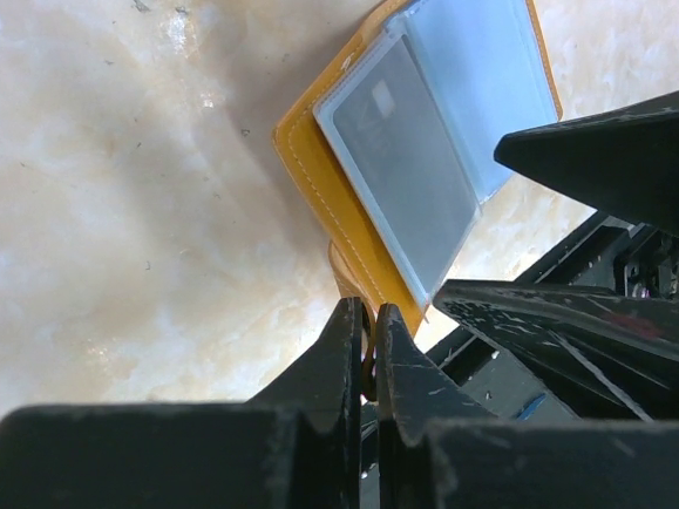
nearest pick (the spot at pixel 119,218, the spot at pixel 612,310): the spot at pixel 612,310
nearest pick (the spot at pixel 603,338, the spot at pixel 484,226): the spot at pixel 603,338
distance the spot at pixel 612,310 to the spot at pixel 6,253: 15.6 cm
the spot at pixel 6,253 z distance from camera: 13.8 cm
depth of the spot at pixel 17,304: 14.3 cm
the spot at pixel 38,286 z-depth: 14.5 cm
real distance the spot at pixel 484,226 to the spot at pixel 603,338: 13.1 cm
